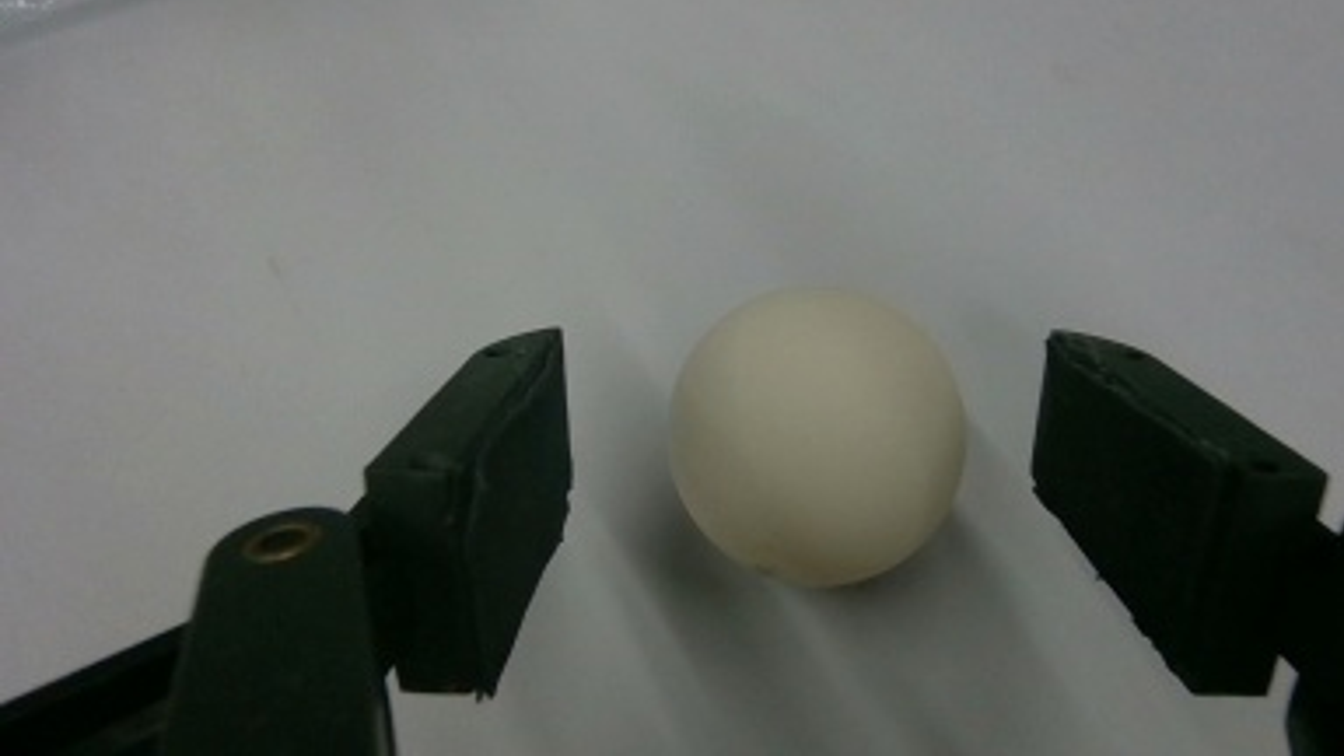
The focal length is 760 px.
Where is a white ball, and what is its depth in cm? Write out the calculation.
Position in the image: (813, 439)
Opposite edges: (670, 439), (964, 439)
Span in pixels = 964 - 670 = 294 px
Physical span: about 3.7 cm
Distance = focal length * physical span / span in pixels = 760 * 3.7 / 294 = 9.6 cm
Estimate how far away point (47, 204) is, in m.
0.137
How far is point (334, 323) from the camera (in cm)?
12.9
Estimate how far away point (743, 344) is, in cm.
9.3
